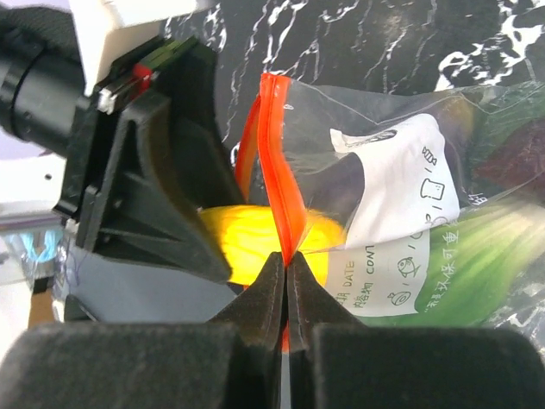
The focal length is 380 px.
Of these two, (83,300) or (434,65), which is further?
(83,300)

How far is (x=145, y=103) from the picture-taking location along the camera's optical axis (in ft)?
0.512

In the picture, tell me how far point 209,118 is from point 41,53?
86 millimetres

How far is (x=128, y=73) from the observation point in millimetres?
169

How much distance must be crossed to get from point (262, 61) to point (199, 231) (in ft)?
1.009

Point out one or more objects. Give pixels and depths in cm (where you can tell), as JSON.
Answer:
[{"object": "red-orange zipper", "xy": [277, 154], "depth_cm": 13.8}, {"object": "clear zip-top bag", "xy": [391, 179]}, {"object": "leafy green vegetable", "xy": [477, 267]}]

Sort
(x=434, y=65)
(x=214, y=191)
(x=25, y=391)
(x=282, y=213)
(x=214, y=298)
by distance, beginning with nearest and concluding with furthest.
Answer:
(x=25, y=391)
(x=282, y=213)
(x=214, y=191)
(x=434, y=65)
(x=214, y=298)

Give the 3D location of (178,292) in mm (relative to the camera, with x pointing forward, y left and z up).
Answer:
(600, 149, -140)

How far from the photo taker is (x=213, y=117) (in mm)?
228

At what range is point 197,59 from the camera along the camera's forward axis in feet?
0.665

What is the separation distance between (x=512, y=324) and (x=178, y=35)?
542 mm

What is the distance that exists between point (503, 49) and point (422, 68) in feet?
0.208

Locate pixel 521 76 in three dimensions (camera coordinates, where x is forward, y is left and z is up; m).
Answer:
(0.277, -0.191, 0.099)

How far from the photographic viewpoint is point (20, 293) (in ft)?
3.573

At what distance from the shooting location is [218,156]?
23.6 centimetres

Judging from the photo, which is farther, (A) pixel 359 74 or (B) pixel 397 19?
(A) pixel 359 74

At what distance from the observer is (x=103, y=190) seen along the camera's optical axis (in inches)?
7.02

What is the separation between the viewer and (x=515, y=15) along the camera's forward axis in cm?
27.7
